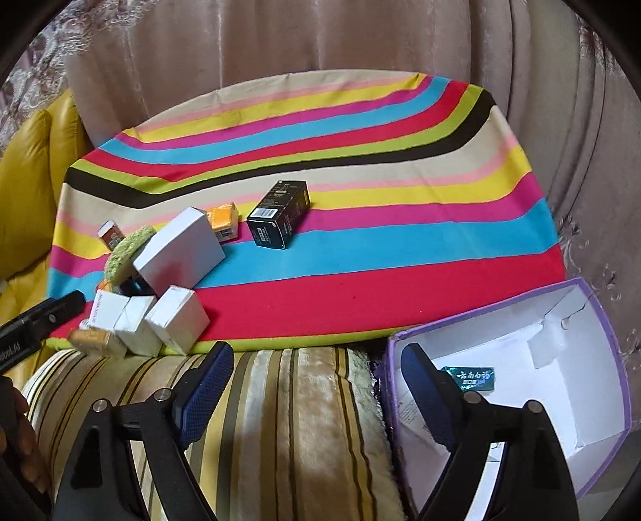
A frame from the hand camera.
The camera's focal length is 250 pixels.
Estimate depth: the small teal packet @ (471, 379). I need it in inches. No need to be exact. 9
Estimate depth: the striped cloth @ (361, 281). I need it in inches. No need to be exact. 9
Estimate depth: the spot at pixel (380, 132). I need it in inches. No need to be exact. 17
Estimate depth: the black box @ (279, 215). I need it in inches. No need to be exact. 10
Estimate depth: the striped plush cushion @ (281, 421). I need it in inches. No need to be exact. 5
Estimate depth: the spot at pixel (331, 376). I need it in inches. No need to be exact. 7
